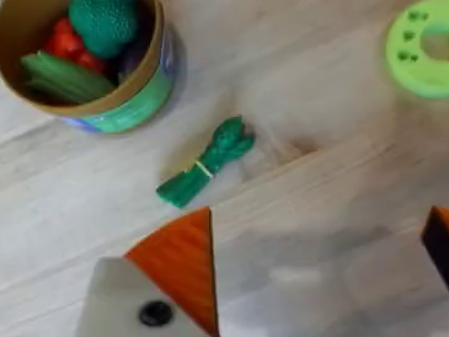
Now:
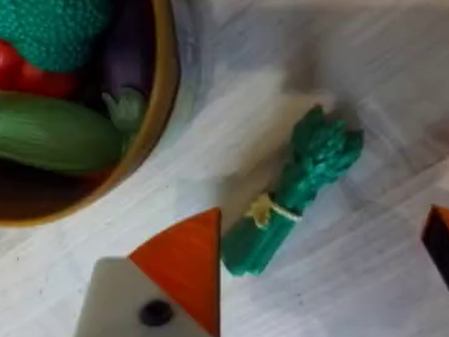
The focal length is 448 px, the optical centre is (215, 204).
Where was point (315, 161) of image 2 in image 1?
[222, 136]
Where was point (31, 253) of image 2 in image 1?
[37, 184]
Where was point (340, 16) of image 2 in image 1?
[253, 76]
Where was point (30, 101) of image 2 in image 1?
[81, 67]
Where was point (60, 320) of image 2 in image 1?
[41, 233]
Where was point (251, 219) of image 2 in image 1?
[183, 171]
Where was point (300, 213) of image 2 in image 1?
[213, 172]
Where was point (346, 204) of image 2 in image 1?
[240, 177]
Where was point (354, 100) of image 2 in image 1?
[254, 119]
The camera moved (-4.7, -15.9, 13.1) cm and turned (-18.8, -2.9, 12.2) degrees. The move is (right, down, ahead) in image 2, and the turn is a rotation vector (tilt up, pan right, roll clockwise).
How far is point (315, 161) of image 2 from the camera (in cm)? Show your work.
Match in image 1: (222, 136)
Lens distortion: small
Without the rotation = (222, 136) rotated by (18.8, 2.9, -12.2) degrees = (214, -30)
Disparity in y = -30 − 161 = -191 px
Pixels from centre = -30 − 204 = -234 px
Depth = (focal length × move down − pixels from centre × move ahead) / disparity = (448 × (-15.9) − (-234) × 13.1) / (-191) = (-7123.2 − (-3065.4)) / (-191) = -4057.8 / (-191) = 21.2 cm
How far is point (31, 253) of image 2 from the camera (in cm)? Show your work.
Match in image 1: (37, 184)
Lens distortion: small
Without the rotation = (37, 184) rotated by (18.8, 2.9, -12.2) degrees = (37, 71)
Disparity in y = 71 − 253 = -182 px
Pixels from centre = 71 − 204 = -133 px
Depth = (focal length × move down − pixels from centre × move ahead) / disparity = (448 × (-15.9) − (-133) × 13.1) / (-182) = (-7123.2 − (-1742.3)) / (-182) = -5380.9 / (-182) = 29.6 cm
